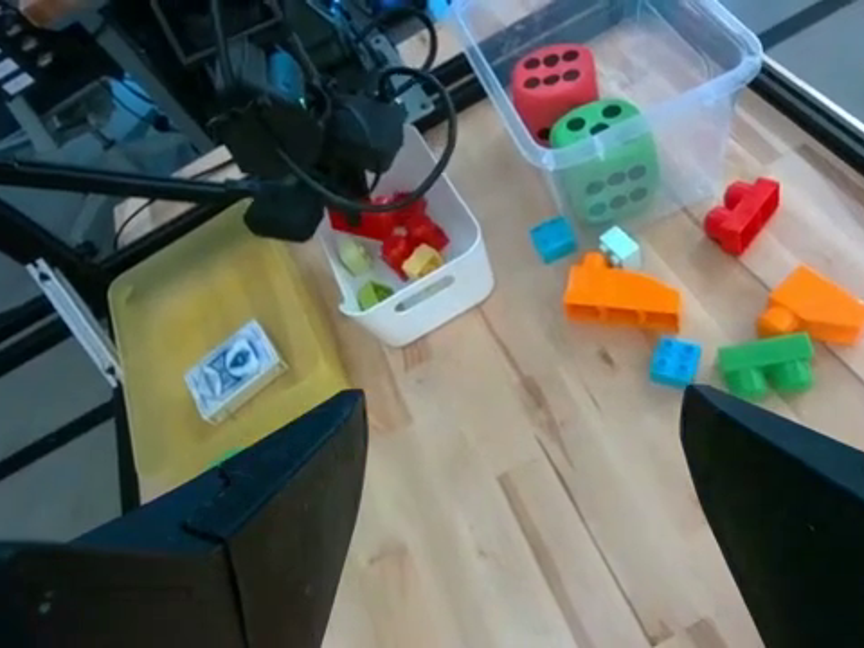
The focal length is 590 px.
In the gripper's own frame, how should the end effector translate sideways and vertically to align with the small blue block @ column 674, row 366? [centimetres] right: 13.9 centimetres and down: 13.7 centimetres
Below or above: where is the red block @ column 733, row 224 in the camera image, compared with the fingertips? above
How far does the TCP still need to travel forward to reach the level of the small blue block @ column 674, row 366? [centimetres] 31.6 centimetres
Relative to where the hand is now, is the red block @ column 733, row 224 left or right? right
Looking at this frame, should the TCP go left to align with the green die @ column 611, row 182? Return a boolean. false
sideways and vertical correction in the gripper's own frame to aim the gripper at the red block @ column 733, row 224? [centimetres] right: 20.0 centimetres and down: 4.0 centimetres
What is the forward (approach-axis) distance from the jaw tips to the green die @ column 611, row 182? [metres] 0.375 metres
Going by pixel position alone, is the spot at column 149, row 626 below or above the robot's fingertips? below
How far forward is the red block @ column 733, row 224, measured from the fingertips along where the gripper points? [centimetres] 38.8 centimetres
